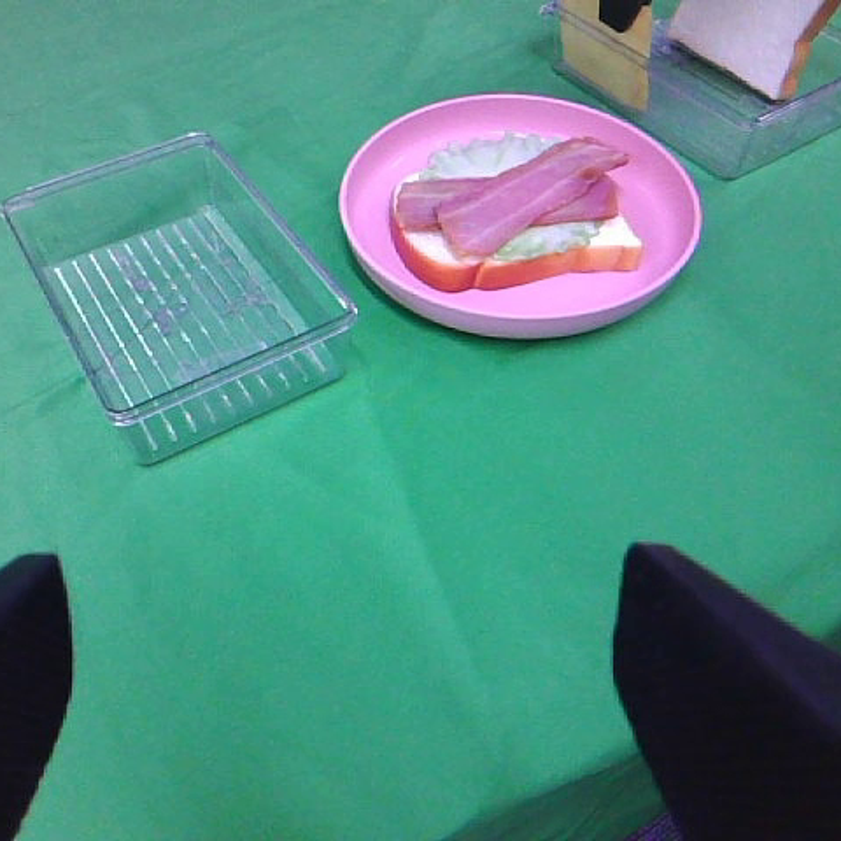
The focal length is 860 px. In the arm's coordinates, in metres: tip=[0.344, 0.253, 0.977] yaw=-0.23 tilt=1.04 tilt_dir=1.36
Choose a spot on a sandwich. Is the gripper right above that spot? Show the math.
Sandwich: at (508, 211)
Where the gripper would land: below the picture
Error right in the picture ≈ 0.097 m
Error up in the picture ≈ 0.343 m
Picture right, in the arm's axes = (cos(yaw), sin(yaw)) = (cos(-0.23), sin(-0.23)) = (0.974, -0.228)
Picture up, in the arm's axes = (-sin(yaw), cos(yaw)) = (0.228, 0.974)
Move = error right · picture right + error up · picture up = 0.097 · (0.974, -0.228) + 0.343 · (0.228, 0.974) = (0.173, 0.312) m
Target = tip + move = (0.344, 0.253) + (0.173, 0.312) = (0.517, 0.565) m
Length of the move = √(0.173² + 0.312²) = 0.357 m
Lined up (within 0.02 m)? 0.357 ≥ 0.02, so no
